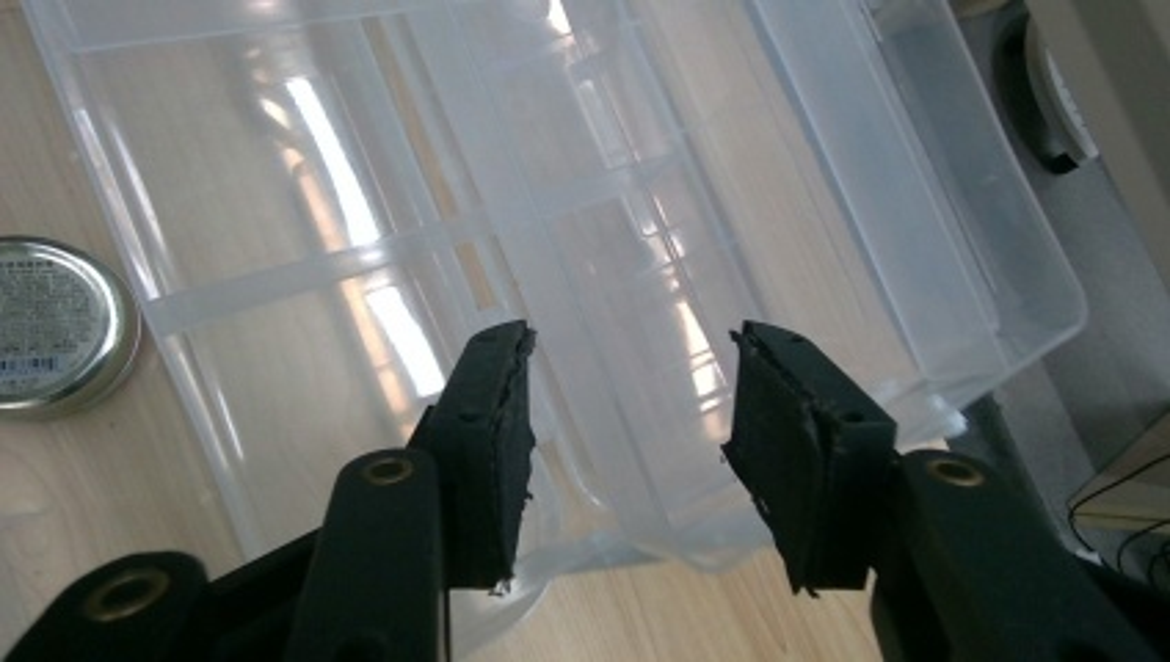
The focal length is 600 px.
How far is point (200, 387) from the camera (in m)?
0.259
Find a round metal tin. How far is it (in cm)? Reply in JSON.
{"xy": [70, 324], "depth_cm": 22.5}
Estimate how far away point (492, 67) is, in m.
0.342
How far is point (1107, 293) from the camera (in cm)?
147.7
